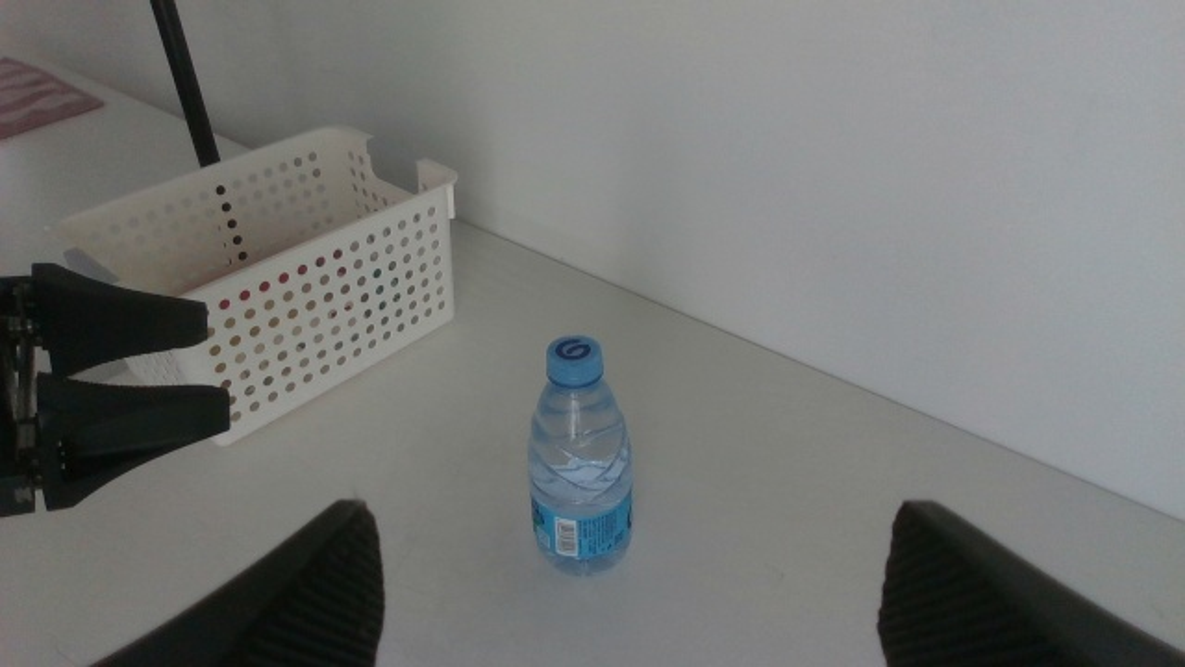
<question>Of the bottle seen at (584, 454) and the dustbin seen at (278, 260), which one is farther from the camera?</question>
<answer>Of the dustbin seen at (278, 260) and the bottle seen at (584, 454), the more remote from the camera is the dustbin.</answer>
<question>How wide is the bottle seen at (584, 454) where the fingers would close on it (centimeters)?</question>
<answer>In reality, the bottle seen at (584, 454) is 6.0 centimeters wide.</answer>
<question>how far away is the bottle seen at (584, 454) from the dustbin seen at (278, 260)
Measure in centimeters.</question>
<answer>The estimated distance from the bottle seen at (584, 454) to the dustbin seen at (278, 260) is 27.2 centimeters.</answer>
